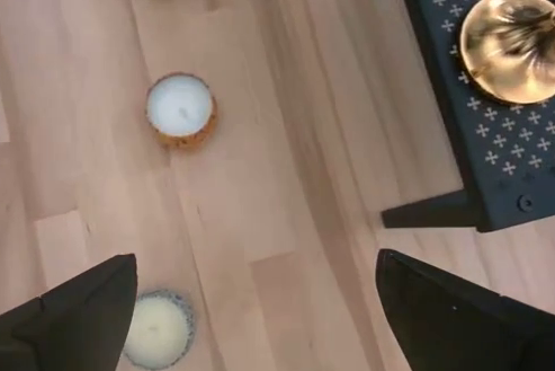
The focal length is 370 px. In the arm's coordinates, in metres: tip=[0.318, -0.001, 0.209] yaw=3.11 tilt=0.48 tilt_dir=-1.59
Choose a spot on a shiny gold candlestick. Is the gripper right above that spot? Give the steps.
Shiny gold candlestick: at (519, 54)
Going straight down, the gripper lands at: (238, 253)
Error right in the image: about 0.147 m
Error up in the image: about 0.109 m
Image right, in the arm's axes = (cos(yaw), sin(yaw)) = (cos(3.11), sin(3.11)) = (-1.000, 0.032)
Image up, in the arm's axes = (-sin(yaw), cos(yaw)) = (-0.032, -1.000)
Move = error right * image right + error up * image up = 0.147 * (-1.000, 0.032) + 0.109 * (-0.032, -1.000) = (-0.150, -0.104) m
Target = tip + move = (0.318, -0.001) + (-0.150, -0.104) = (0.168, -0.105) m
Length of the move = sqrt((-0.150)^2 + (-0.104)^2) = 0.183 m
Lined up (within 0.02 m)? 0.183 >= 0.02, so no
